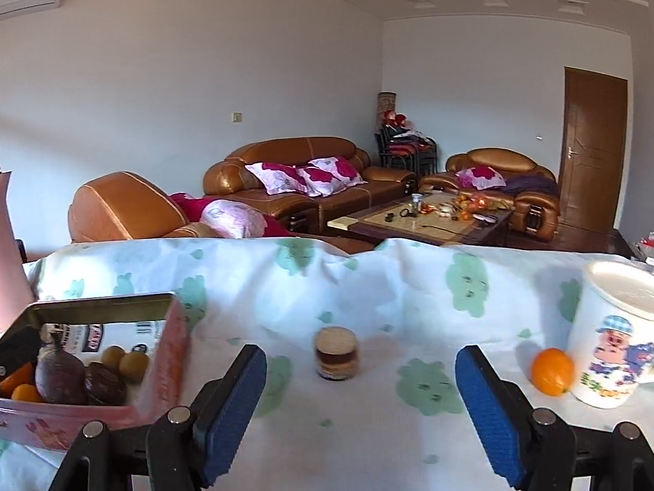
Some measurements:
(1) To move the white cartoon mug to the centre of the picture, should it be slid right or left?
Solution: left
(2) In a selfie-style mirrored version of this photo, is the white cartoon mug on the right side?
Solution: no
